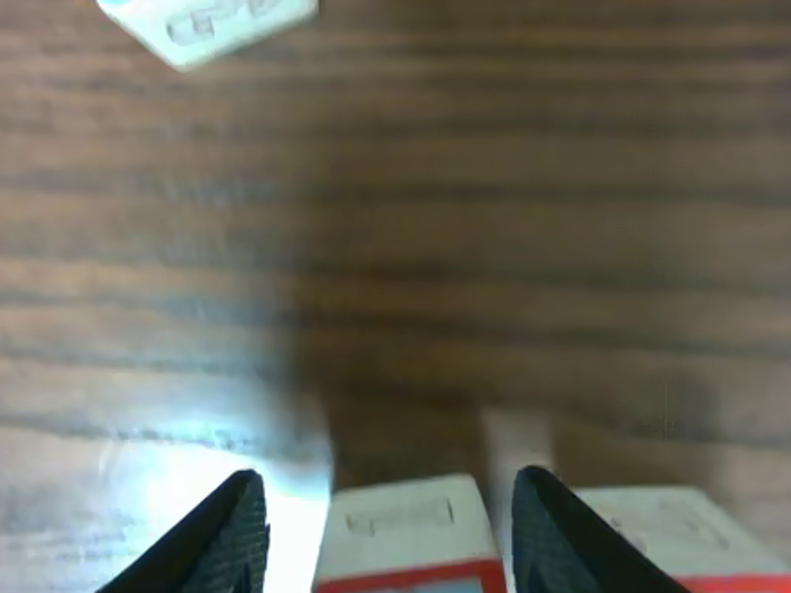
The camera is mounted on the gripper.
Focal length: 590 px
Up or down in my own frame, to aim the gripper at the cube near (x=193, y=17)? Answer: up
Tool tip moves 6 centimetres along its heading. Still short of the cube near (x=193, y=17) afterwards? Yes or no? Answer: no
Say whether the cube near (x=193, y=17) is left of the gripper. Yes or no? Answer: yes
